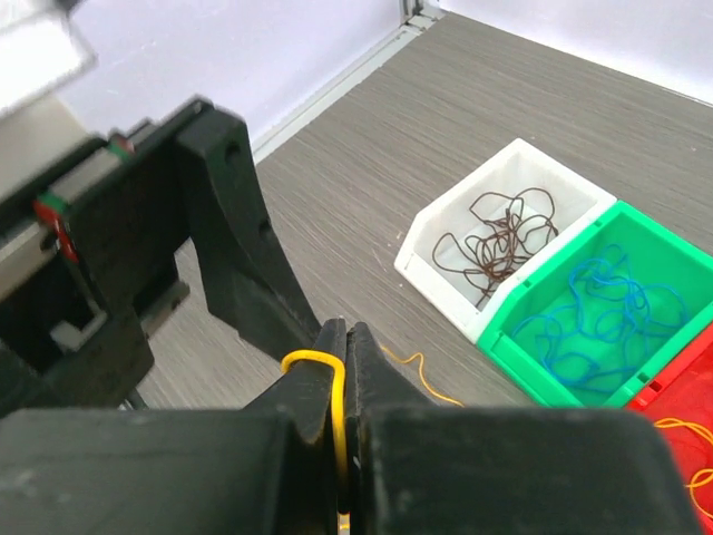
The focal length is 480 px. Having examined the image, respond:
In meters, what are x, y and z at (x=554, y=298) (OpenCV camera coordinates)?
(0.195, 0.030, 0.474)

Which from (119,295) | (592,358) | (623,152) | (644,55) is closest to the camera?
(119,295)

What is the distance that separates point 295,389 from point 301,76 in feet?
2.508

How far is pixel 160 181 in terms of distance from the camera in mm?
145

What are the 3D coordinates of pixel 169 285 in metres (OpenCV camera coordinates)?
(-0.076, 0.008, 0.196)

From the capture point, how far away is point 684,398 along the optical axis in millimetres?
410

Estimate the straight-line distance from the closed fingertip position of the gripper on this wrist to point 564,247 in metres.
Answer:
0.336

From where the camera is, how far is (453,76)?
2.268ft

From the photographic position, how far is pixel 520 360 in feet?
1.365

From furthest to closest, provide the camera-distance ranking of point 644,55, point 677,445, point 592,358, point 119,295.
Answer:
point 644,55 → point 592,358 → point 677,445 → point 119,295

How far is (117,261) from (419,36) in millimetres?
734

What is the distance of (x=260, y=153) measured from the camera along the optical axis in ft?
2.317

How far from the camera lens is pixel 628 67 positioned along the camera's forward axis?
0.626 metres

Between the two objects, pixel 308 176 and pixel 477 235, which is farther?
pixel 308 176

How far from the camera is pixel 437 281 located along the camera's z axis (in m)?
0.476

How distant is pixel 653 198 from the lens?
52.2 centimetres

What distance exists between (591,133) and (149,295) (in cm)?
57.1

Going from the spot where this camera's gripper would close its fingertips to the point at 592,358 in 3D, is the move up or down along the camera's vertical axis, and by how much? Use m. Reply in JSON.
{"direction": "down", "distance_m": 0.064}

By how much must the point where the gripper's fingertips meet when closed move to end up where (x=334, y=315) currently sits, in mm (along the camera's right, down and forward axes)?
(-20, 33, 379)

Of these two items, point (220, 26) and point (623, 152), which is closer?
point (623, 152)

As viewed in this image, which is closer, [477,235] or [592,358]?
[592,358]

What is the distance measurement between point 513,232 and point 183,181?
0.429 m

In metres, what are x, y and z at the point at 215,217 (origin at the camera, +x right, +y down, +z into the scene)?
(-0.045, -0.016, 0.154)

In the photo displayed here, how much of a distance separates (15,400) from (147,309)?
0.263ft

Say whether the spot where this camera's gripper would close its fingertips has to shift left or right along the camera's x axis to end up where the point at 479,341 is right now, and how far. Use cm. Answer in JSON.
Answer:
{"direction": "right", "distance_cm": 11.7}

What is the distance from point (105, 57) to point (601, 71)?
0.623m

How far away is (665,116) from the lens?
57.7 cm
